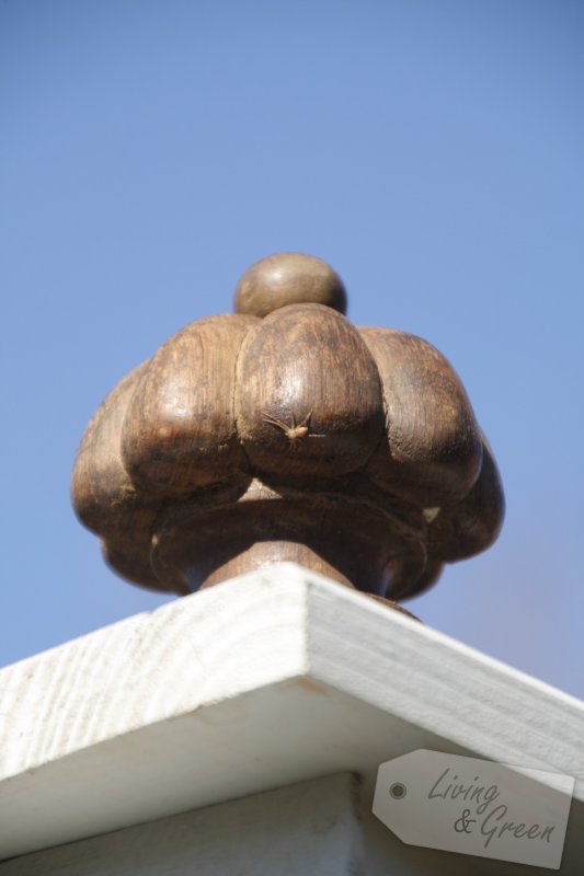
1. How far from the camera would you say point 237,473 is? In cm, please. Roughly is fine. Format: JSON
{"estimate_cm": 47}
2. Who's closer to the camera, the carved wooden ornament seen at 289,447 or point 195,657? Format: JSON
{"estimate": "point 195,657"}
3. Let me know the depth of point 309,518. In cm, please. Roughly is fine. Format: JSON
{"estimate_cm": 48}
4. Please report the distance between the lens and point 273,543. In cm, please. Roughly is fine. Format: JSON
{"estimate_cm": 48}
5. Point 273,543 and the carved wooden ornament seen at 289,447: distance? In cm, please. Roughly is fine. Format: JSON
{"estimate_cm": 3}
6. How much is the distance from point 195,657 to point 309,518? In cm, please. Roughly is fine. Format: JSON
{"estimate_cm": 10}
